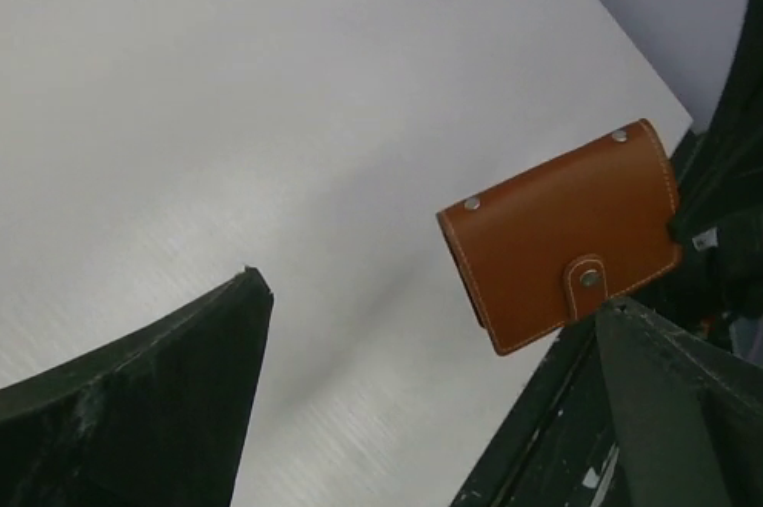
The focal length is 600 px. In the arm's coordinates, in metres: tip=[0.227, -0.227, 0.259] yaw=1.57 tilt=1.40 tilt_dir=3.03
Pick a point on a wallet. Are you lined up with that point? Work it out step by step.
Wallet: at (565, 237)
Going straight down, the gripper lands at: (215, 449)
Error right in the picture ≈ 0.096 m
Error up in the picture ≈ 0.072 m
Picture right, in the arm's axes = (cos(yaw), sin(yaw)) = (cos(1.57), sin(1.57)) = (0.001, 1.000)
Picture up, in the arm's axes = (-sin(yaw), cos(yaw)) = (-1.000, 0.001)
Move = error right * picture right + error up * picture up = 0.096 * (0.001, 1.000) + 0.072 * (-1.000, 0.001) = (-0.072, 0.096) m
Target = tip + move = (0.227, -0.227) + (-0.072, 0.096) = (0.155, -0.131) m
Length of the move = sqrt((-0.072)^2 + 0.096^2) = 0.120 m
Lined up (within 0.02 m)? 0.120 >= 0.02, so no
